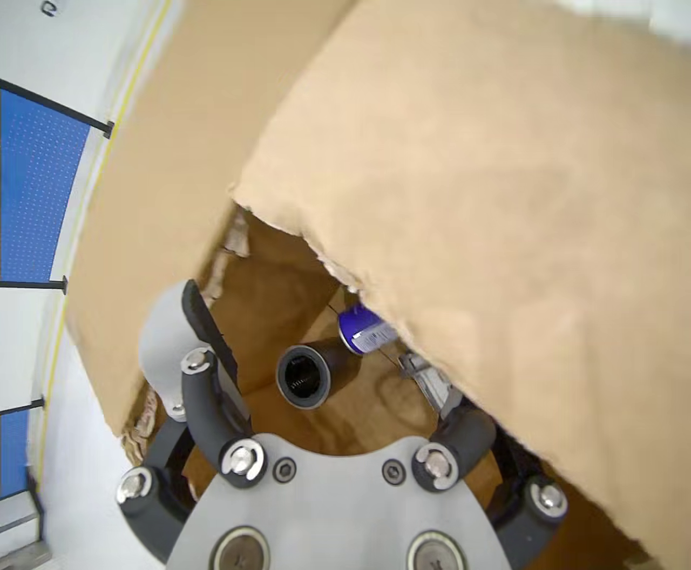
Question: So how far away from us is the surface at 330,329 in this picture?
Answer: 27.4 centimetres, roughly.

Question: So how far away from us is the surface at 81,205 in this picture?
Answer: 203.8 centimetres, roughly.

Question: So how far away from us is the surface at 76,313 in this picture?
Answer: 18.6 centimetres, roughly.

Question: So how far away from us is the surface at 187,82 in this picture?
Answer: 14.6 centimetres, roughly.

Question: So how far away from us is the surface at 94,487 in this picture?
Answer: 189.8 centimetres, roughly.

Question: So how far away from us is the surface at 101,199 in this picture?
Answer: 17.8 centimetres, roughly.

